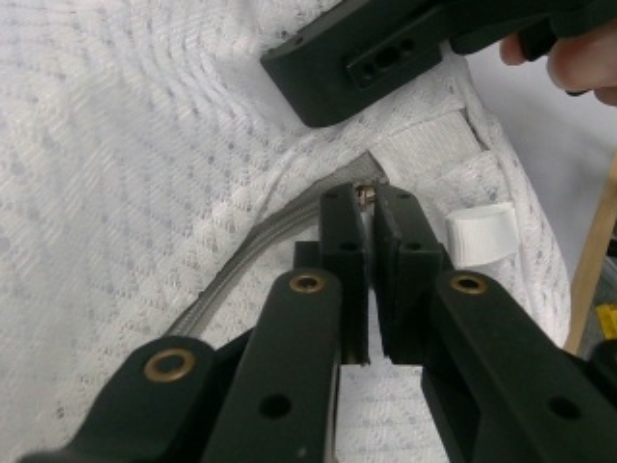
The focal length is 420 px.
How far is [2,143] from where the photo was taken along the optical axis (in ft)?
0.354

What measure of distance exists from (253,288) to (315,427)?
70 millimetres

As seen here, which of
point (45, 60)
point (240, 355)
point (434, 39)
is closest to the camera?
point (240, 355)

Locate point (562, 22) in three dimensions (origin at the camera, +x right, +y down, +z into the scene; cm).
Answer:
(5.4, -4.4, 8.5)

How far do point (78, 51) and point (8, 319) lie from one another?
73mm

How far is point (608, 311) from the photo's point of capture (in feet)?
3.878

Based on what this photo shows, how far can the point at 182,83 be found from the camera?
0.401ft

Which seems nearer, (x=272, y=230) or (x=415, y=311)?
(x=415, y=311)

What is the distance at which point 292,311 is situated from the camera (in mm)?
69

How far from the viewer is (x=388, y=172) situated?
13.3 cm

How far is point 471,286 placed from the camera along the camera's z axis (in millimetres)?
75

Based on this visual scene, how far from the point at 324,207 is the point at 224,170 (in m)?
0.038

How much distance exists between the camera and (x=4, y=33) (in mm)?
120

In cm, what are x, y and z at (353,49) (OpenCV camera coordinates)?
(1.1, -4.3, 9.9)

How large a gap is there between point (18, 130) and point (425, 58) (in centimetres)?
10.3

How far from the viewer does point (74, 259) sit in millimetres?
110

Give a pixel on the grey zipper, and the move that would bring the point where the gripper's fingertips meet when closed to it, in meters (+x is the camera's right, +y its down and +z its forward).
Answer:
[245, 265], offset (-0.029, 0.014, 0.014)

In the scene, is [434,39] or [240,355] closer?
[240,355]
